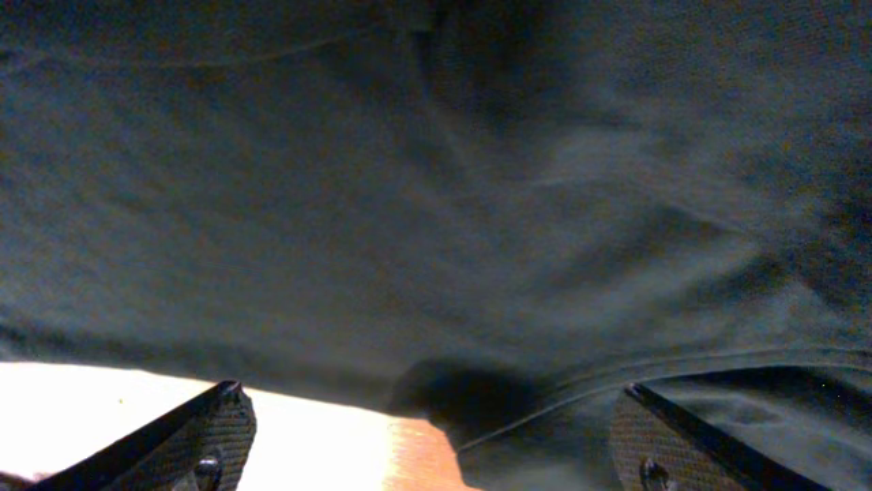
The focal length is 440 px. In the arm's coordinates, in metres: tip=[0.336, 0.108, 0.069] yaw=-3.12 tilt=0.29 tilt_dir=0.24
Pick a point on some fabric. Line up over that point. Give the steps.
Fabric: pixel (458, 212)
Going straight down, the gripper lands at: (494, 240)
Gap right in the picture ≈ -0.014 m
Gap up in the picture ≈ 0.010 m
Picture right, in the arm's axes = (cos(yaw), sin(yaw)) = (cos(-3.12), sin(-3.12)) = (-1.000, -0.022)
Picture up, in the arm's axes = (-sin(yaw), cos(yaw)) = (0.022, -1.000)
Move = gap right · picture right + gap up · picture up = -0.014 · (-1.000, -0.022) + 0.010 · (0.022, -1.000) = (0.014, -0.010) m
Target = tip + move = (0.336, 0.108) + (0.014, -0.010) = (0.350, 0.098) m
Length of the move = √(0.014² + (-0.010)²) = 0.017 m
Lined up to begin with (within 0.02 m)? 0.017 < 0.02, so yes
